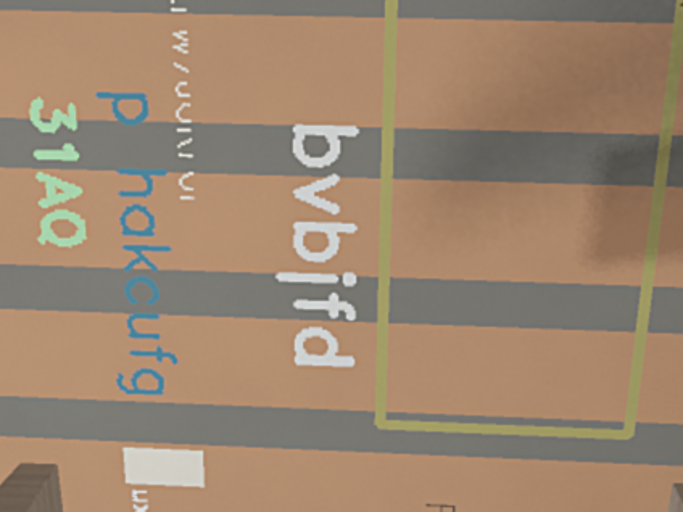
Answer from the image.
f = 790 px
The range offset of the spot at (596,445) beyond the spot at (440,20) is 28 mm.
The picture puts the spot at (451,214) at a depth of 172 mm.
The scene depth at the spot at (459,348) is 182 mm.
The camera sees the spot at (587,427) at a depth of 186 mm.
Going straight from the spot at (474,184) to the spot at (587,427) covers 65 mm.
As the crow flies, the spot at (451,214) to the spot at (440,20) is 41 mm.
